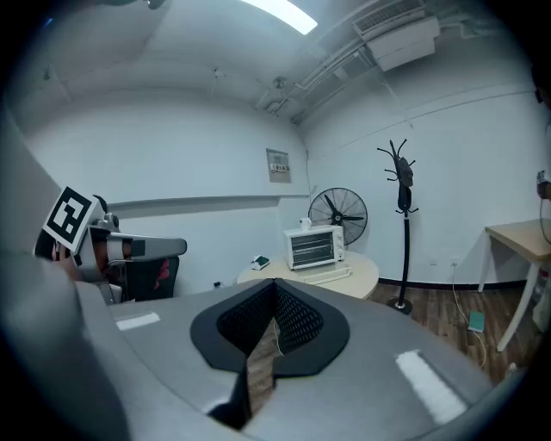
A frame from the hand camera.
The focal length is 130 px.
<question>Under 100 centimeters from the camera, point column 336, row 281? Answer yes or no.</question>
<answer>yes</answer>
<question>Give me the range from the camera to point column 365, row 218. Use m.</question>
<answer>1.475 meters</answer>
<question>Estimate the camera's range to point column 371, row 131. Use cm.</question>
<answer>139.0 centimeters</answer>
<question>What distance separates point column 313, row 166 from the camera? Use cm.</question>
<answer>226.6 centimeters</answer>
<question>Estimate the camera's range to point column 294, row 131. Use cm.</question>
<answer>227.2 centimeters</answer>
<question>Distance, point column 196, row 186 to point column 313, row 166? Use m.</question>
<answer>1.936 meters</answer>
